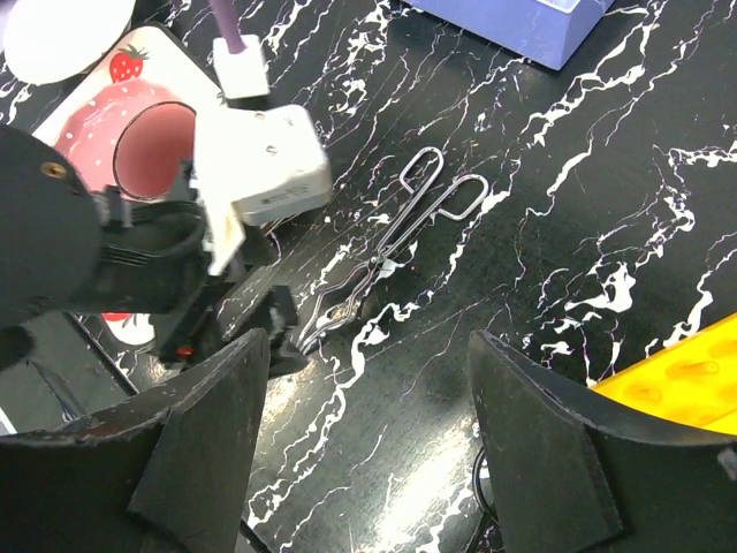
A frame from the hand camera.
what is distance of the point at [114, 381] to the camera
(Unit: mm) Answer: 464 mm
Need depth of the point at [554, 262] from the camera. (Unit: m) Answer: 0.371 m
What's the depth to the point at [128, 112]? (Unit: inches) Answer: 20.9 in
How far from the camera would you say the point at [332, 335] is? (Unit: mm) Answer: 411 mm
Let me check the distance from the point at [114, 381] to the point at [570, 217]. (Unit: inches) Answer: 18.5 in
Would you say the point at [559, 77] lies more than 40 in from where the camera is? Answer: No
